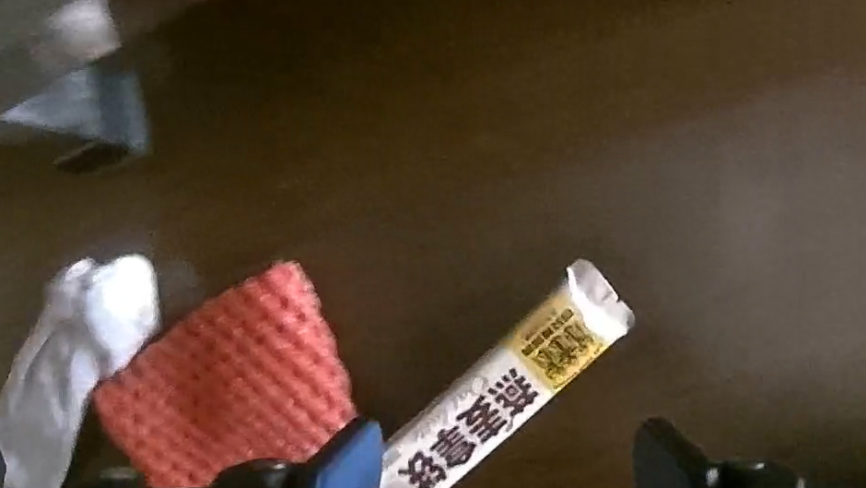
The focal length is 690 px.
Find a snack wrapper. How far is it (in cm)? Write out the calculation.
Location: (551, 347)
Edges: (436, 399), (489, 455)
Size in the image = √((489 - 436)² + (455 - 399)²) = 77 px
True size ≈ 2.6 cm
Depth = focal length × true size / size in the image = 690 × 2.6 / 77 = 23.3 cm
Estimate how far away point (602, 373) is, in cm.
23.2
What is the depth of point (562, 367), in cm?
22.6
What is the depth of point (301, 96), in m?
0.24
